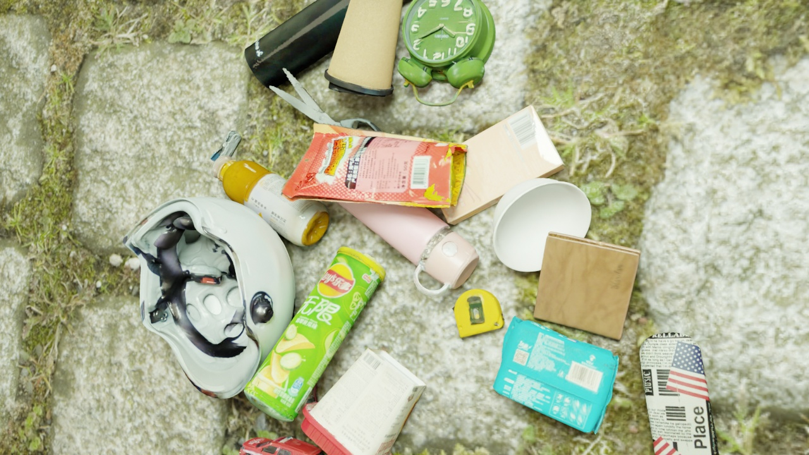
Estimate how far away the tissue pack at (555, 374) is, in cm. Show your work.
Opposite edges: (501, 354), (612, 396)
Physical size across the line of sight ≈ 13.5 cm
Apparent size = √((612 − 501)² + (396 − 354)²) = 119 px
Focal length ≈ 580 px
Depth = focal length × physical size / apparent size = 580 × 13.5 / 119 = 65.8 cm
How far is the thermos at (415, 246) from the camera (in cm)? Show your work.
Opposite edges: (349, 202), (434, 295)
Physical size across the line of sight ≈ 16.0 cm
Apparent size = √((434 − 349)² + (295 − 202)²) = 126 px
Depth = focal length × physical size / apparent size = 580 × 16.0 / 126 = 73.7 cm
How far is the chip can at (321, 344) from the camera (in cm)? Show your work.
Opposite edges: (368, 256), (264, 413)
Physical size across the line of sight ≈ 23.3 cm
Apparent size = √((368 − 264)² + (413 − 256)²) = 188 px
Depth = focal length × physical size / apparent size = 580 × 23.3 / 188 = 71.9 cm
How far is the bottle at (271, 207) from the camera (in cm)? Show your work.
Opposite edges: (213, 162), (324, 235)
Physical size across the line of sight ≈ 18.5 cm
Apparent size = √((324 − 213)² + (235 − 162)²) = 133 px
Depth = focal length × physical size / apparent size = 580 × 18.5 / 133 = 80.7 cm
